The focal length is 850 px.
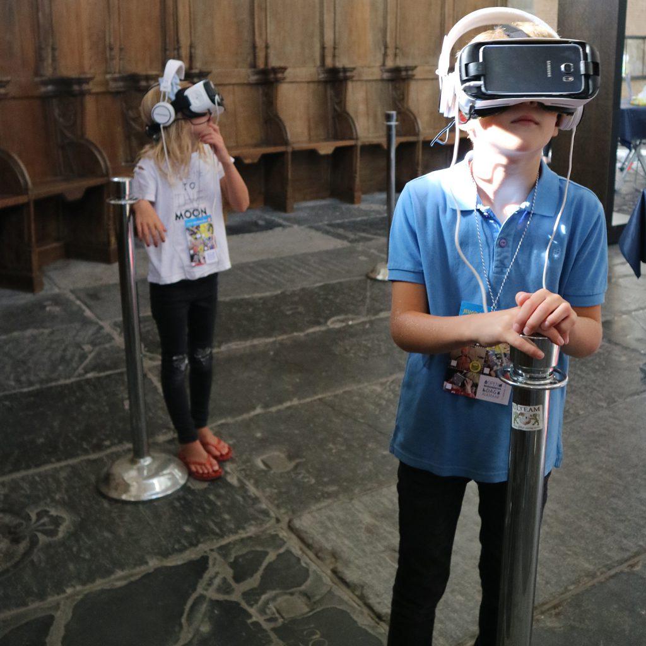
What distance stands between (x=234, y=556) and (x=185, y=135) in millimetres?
1415

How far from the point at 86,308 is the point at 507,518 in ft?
14.0

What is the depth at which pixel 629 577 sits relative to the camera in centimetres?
255

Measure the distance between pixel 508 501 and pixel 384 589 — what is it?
4.09ft

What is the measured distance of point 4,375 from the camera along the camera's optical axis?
416 centimetres

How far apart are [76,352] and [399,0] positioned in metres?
5.89

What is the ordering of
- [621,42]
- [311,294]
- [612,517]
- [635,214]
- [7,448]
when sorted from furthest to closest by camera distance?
[621,42] → [311,294] → [635,214] → [7,448] → [612,517]

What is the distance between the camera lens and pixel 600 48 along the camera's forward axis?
6625 mm

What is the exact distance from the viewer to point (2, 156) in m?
5.59

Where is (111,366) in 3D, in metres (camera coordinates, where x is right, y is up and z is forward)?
(-1.07, -0.22, 4.30)

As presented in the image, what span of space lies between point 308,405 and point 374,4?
6022 mm

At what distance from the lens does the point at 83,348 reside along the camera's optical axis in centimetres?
454

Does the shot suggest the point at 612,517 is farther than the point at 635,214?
No

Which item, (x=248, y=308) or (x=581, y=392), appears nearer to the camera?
(x=581, y=392)

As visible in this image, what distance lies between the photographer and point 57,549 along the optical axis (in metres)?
2.73

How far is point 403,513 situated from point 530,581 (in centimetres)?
40

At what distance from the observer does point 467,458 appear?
1622 millimetres

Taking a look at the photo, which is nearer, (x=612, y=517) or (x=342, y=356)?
(x=612, y=517)

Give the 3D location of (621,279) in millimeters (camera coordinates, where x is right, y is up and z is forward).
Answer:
(2086, 302, 5934)

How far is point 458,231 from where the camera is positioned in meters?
1.52

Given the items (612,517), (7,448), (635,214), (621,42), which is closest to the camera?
(612,517)

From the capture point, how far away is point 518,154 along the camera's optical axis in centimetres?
143

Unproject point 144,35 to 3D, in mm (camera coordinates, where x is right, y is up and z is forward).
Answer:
(-1520, 2442, 7223)
